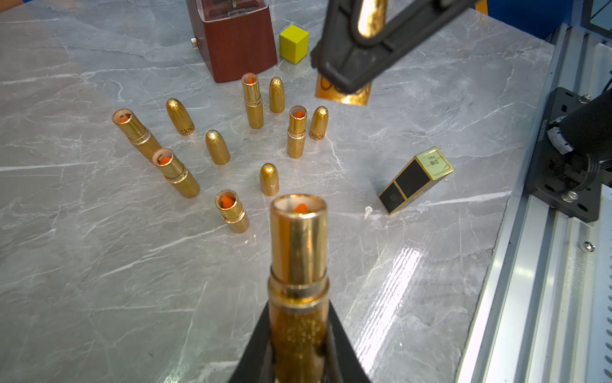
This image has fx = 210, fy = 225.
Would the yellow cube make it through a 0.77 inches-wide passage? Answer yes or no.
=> no
